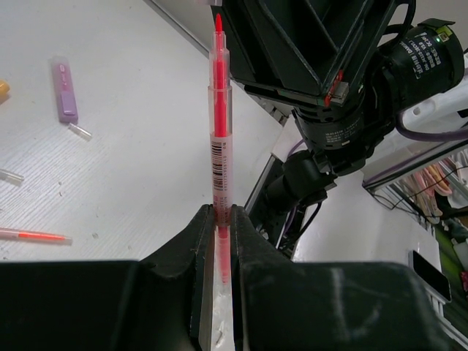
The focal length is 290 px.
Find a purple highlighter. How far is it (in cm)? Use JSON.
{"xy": [64, 91], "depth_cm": 41.8}
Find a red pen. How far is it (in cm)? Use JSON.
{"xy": [220, 131], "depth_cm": 13.1}
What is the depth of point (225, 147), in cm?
13.4
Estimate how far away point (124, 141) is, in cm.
44.7
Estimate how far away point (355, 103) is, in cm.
21.3
